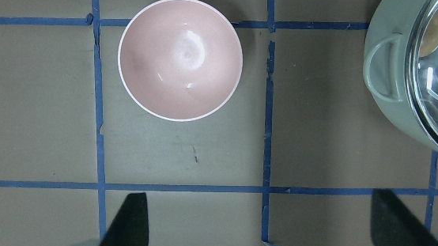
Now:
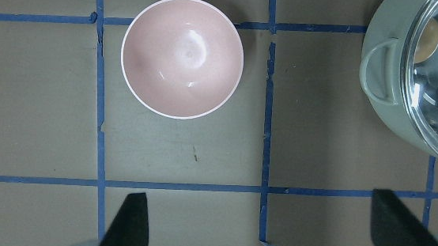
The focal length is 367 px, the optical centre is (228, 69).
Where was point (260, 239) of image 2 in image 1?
[262, 239]
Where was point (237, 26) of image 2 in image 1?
[236, 25]
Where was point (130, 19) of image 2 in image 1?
[127, 20]
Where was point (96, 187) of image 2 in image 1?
[96, 191]
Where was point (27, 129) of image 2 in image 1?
[25, 133]
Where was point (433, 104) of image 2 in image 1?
[437, 99]
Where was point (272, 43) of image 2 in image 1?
[271, 42]
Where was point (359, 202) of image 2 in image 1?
[362, 200]
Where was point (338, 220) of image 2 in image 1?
[341, 218]
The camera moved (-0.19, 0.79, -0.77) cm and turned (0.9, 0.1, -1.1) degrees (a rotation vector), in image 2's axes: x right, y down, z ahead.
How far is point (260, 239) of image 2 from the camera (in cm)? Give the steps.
Match in image 1: (262, 239)
Lens distortion: small
With the camera's turn undone = (262, 239) rotated by (-0.9, -0.1, 1.1) degrees = (258, 247)
Parallax in y = 247 - 239 = 8 px, too small to triangulate
Depth by eye: about 54.8 cm
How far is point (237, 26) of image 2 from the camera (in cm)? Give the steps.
Match in image 1: (236, 25)
Lens distortion: small
With the camera's turn undone = (236, 25) rotated by (-0.9, -0.1, 1.1) degrees = (236, 31)
Parallax in y = 31 - 26 = 5 px, too small to triangulate
Depth by eye: about 50.7 cm
